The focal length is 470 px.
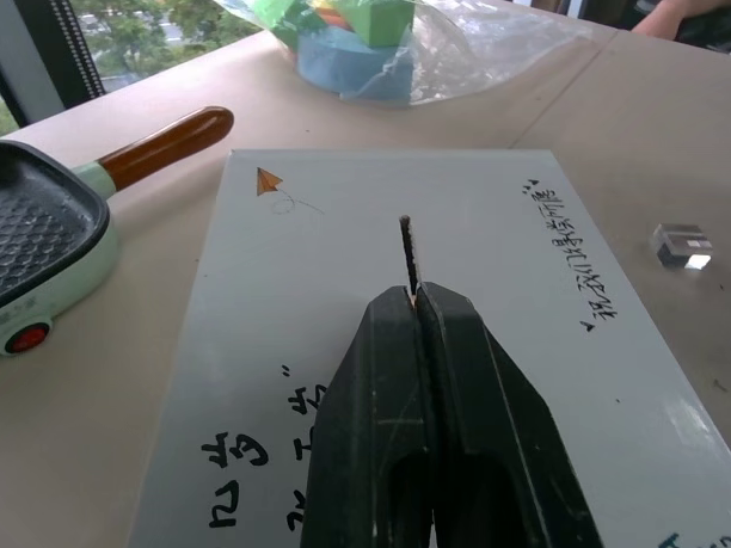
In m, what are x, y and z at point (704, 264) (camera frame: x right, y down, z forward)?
(0.250, -0.007, 0.340)

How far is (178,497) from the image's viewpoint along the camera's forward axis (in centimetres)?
8.5

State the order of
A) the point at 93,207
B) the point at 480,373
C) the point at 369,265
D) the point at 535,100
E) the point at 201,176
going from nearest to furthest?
the point at 480,373 < the point at 369,265 < the point at 93,207 < the point at 201,176 < the point at 535,100

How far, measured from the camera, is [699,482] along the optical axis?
0.09 m

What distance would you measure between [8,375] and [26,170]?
15.4 cm

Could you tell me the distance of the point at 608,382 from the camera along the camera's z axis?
4.31 inches

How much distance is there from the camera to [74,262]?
0.937ft

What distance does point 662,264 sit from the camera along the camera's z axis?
0.34 m

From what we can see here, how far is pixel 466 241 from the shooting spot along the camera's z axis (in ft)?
0.45

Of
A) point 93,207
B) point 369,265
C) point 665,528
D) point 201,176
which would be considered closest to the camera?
point 665,528

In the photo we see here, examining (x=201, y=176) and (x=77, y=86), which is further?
(x=77, y=86)

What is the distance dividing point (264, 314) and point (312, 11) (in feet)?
1.50

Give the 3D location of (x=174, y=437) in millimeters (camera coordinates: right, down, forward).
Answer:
(-38, 32, 92)

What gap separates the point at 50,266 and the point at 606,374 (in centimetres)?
29.4

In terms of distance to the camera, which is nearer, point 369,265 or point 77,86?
point 369,265

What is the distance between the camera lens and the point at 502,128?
0.47 m

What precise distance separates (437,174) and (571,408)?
0.287 feet

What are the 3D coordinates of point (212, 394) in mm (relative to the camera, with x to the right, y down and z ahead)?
(-33, 26, 99)

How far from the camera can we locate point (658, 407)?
0.11 m

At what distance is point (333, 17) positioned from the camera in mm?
473

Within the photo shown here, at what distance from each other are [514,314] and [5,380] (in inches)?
11.42

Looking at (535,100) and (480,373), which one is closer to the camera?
(480,373)
